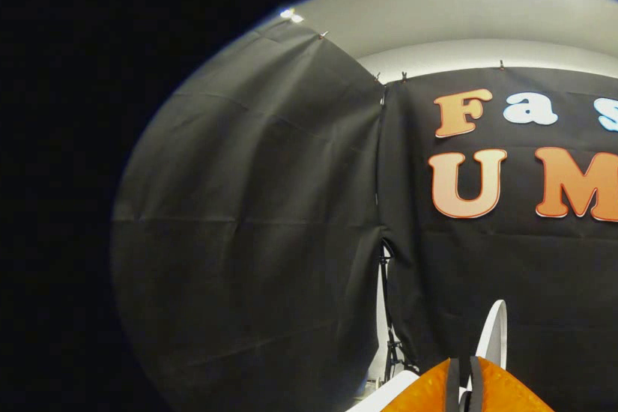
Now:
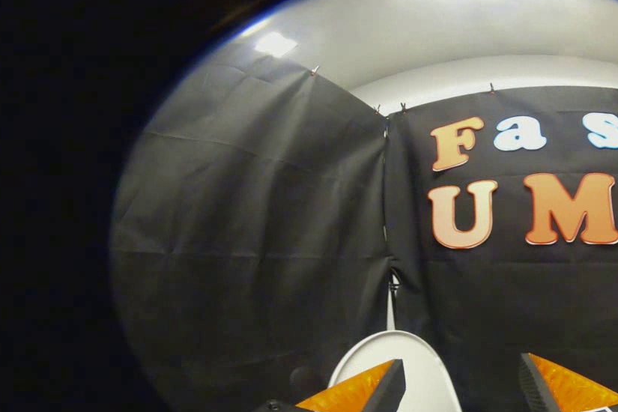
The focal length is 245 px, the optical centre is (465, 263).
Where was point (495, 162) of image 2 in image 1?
[504, 133]
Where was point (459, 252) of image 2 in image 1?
[461, 222]
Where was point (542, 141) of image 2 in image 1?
[553, 117]
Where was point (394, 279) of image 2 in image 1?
[385, 251]
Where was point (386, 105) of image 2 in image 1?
[385, 74]
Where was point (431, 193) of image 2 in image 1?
[433, 160]
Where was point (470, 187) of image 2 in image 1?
[477, 155]
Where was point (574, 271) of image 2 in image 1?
[581, 247]
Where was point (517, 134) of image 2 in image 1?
[527, 108]
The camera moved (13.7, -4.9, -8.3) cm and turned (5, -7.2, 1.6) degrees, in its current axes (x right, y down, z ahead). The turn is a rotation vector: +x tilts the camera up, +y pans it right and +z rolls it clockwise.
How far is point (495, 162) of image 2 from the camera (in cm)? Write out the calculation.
Same point in image 1: (504, 133)
Lens distortion: too large to triangulate
Depth by eye: about 108.6 cm
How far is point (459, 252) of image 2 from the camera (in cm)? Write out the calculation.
Same point in image 1: (461, 222)
Lens distortion: too large to triangulate
Depth by eye: about 118.3 cm
